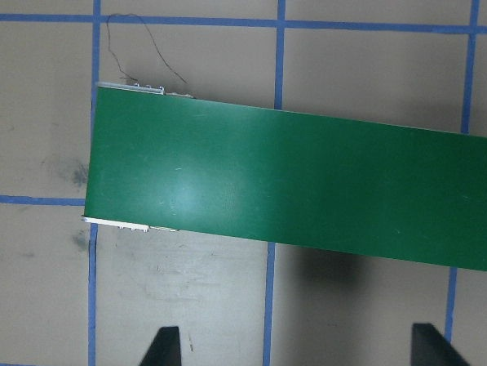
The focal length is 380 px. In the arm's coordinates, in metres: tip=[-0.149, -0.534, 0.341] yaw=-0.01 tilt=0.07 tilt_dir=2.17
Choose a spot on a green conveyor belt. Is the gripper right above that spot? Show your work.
Green conveyor belt: at (185, 163)
Going straight down, the gripper lands at: (283, 235)
Gap right in the picture ~ -0.111 m
Gap up in the picture ~ 0.082 m
Picture right, in the arm's axes = (cos(yaw), sin(yaw)) = (cos(-0.01), sin(-0.01)) = (1.000, -0.010)
Picture up, in the arm's axes = (-sin(yaw), cos(yaw)) = (0.010, 1.000)
Move = gap right * picture right + gap up * picture up = -0.111 * (1.000, -0.010) + 0.082 * (0.010, 1.000) = (-0.110, 0.083) m
New position = tip + move = (-0.149, -0.534) + (-0.110, 0.083) = (-0.259, -0.451) m
Distance to move = sqrt((-0.110)**2 + 0.083**2) = 0.138 m
Lined up (within 0.02 m)? 0.138 >= 0.02, so no
